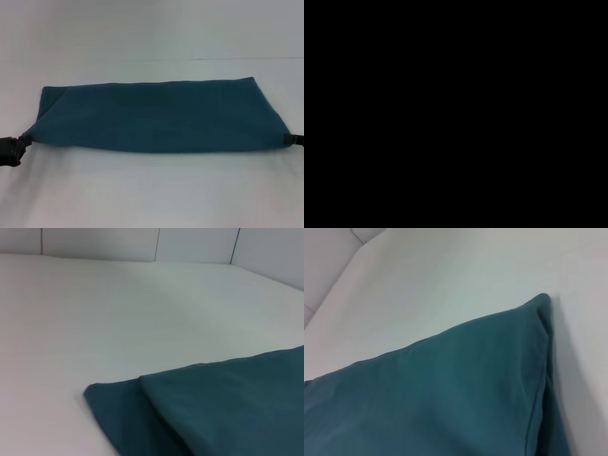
Camera distance of the spot at pixel (579, 381) in inches? Return JSON.
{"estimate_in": 9.7}
What depth would a depth sensor at the camera report for the spot at pixel (497, 244) in inches? Return JSON.
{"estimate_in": 19.2}
Could you figure out which of the spot at pixel (395, 341) and the spot at pixel (321, 244) is farther away? Return JSON.
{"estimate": "spot at pixel (321, 244)"}
Length of the straight line joining the spot at pixel (579, 381) and the spot at pixel (497, 244) in inches? Return JSON.
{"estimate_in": 12.3}
The spot at pixel (400, 283) — depth in inches? Return JSON.
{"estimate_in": 26.0}
Find the distance between the spot at pixel (389, 313) and the camera. [inches] Return JSON.
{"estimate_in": 23.2}
